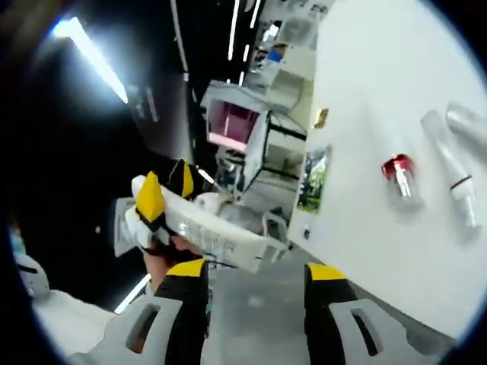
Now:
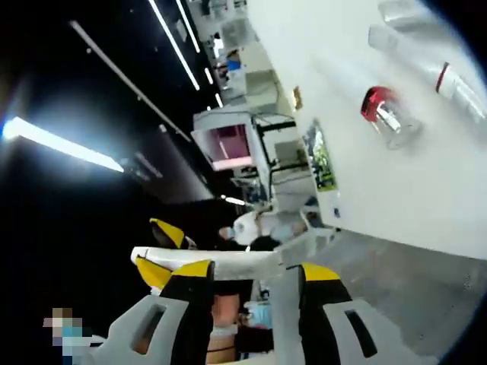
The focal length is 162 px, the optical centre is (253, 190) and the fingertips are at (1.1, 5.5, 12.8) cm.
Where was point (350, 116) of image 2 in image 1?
[366, 163]
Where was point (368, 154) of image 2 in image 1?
[365, 201]
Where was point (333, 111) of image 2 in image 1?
[352, 149]
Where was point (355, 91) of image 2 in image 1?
[388, 149]
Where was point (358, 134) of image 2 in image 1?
[365, 181]
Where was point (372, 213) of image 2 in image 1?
[342, 250]
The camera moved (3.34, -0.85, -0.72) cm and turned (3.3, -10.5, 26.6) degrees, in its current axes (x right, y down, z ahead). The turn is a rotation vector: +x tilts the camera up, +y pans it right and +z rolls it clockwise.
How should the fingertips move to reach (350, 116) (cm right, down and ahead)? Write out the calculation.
In image 1: (366, 163)
Lens distortion: large, but it has little effect on this depth
With the camera's turn undone = (366, 163) rotated by (-3.3, 10.5, -26.6) degrees = (386, 108)
Disparity in x = 386 − 350 = 36 px
Pixels from centre = 386 − 253 = 133 px
Depth = (focal length × move right − pixels from centre × move ahead) ÷ disparity = (162 × 3.34 − 133 × (-0.72)) ÷ 36 = (541.08 − (-95.76)) ÷ 36 = 636.84 ÷ 36 = 17.7 cm
Right of the camera ≈ 13.4 cm
Down from the camera ≈ -10.2 cm
Offset = (right, down, depth) − fingertips = (13.4, -10.2, 17.7) − (1.1, 5.5, 12.8) = (12.3, -15.7, 4.9) cm
Would the fingertips close on that exact spot? no
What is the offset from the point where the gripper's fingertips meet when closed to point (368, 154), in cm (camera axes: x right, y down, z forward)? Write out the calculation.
In image 1: (365, 201)
Lens distortion: large, but it has little effect on this depth
With the camera's turn undone = (365, 201) rotated by (-3.3, 10.5, -26.6) degrees = (408, 146)
Disparity in x = 408 − 368 = 40 px
Pixels from centre = 408 − 253 = 155 px
Depth = (focal length × move right − pixels from centre × move ahead) ÷ disparity = (162 × 3.34 − 155 × (-0.72)) ÷ 40 = (541.08 − (-111.6)) ÷ 40 = 652.68 ÷ 40 = 16.3 cm
Right of the camera ≈ 14.5 cm
Down from the camera ≈ -4.5 cm
Offset = (right, down, depth) − fingertips = (14.5, -4.5, 16.3) − (1.1, 5.5, 12.8) = (13.4, -10.0, 3.5) cm
Would the fingertips close on that exact spot? no
